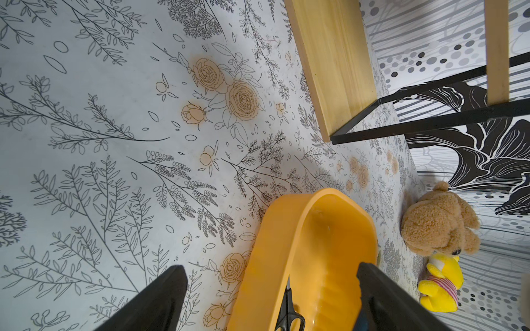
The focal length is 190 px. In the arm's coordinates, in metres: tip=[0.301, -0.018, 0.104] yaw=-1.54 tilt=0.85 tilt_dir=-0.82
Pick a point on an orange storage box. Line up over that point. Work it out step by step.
Orange storage box: at (317, 236)
Where the gripper would land: (200, 231)
Offset right in the picture ≈ 0.163 m
Offset up in the picture ≈ -0.034 m
Picture right, in the arm's axes = (cos(yaw), sin(yaw)) = (cos(-1.54), sin(-1.54)) = (0.031, -1.000)
Picture up, in the arm's axes = (-sin(yaw), cos(yaw)) = (1.000, 0.031)
Move = offset right * picture right + offset up * picture up = 0.163 * (0.031, -1.000) + (-0.034) * (1.000, 0.031) = (-0.029, -0.164) m
New position = tip + move = (0.301, -0.018) + (-0.029, -0.164) = (0.272, -0.182) m
Distance to move = sqrt((-0.029)^2 + (-0.164)^2) = 0.167 m
Lined up before the move (within 0.02 m)? 0.167 >= 0.02, so no
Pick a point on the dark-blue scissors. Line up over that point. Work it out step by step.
Dark-blue scissors: at (288, 315)
Where the gripper would land: (200, 231)
Offset right in the picture ≈ 0.096 m
Offset up in the picture ≈ -0.103 m
Picture right, in the arm's axes = (cos(yaw), sin(yaw)) = (cos(-1.54), sin(-1.54)) = (0.031, -1.000)
Picture up, in the arm's axes = (-sin(yaw), cos(yaw)) = (1.000, 0.031)
Move = offset right * picture right + offset up * picture up = 0.096 * (0.031, -1.000) + (-0.103) * (1.000, 0.031) = (-0.100, -0.099) m
New position = tip + move = (0.301, -0.018) + (-0.100, -0.099) = (0.201, -0.117) m
Distance to move = sqrt((-0.100)^2 + (-0.099)^2) = 0.141 m
Lined up before the move (within 0.02 m)? 0.141 >= 0.02, so no
